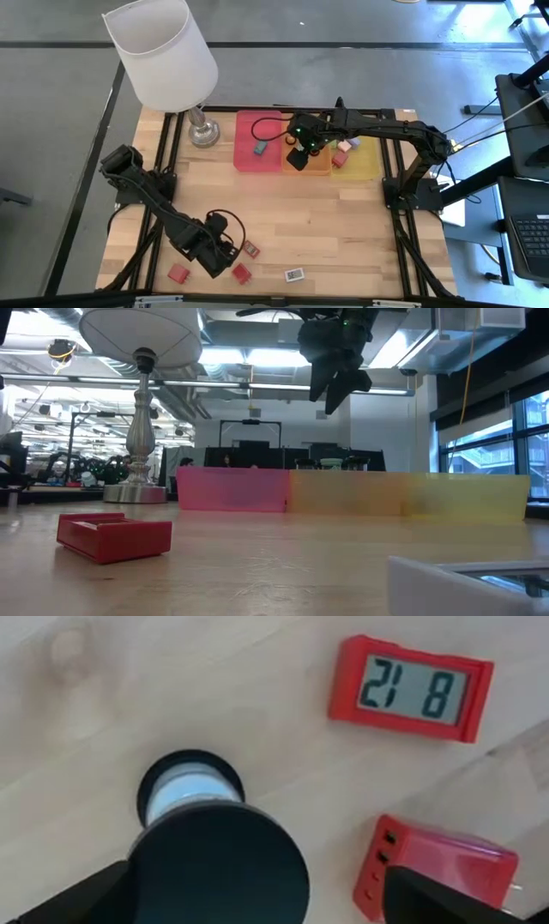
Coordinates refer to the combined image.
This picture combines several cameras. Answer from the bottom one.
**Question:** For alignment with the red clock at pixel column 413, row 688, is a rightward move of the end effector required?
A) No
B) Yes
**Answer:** B

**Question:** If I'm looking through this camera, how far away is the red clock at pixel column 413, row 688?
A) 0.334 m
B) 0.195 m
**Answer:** B

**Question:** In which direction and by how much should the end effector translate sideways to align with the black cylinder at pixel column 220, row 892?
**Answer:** Left: 0.008 m

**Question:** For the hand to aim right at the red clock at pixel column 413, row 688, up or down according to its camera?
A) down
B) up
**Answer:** B

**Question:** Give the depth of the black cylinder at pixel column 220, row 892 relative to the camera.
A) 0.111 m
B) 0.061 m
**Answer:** A

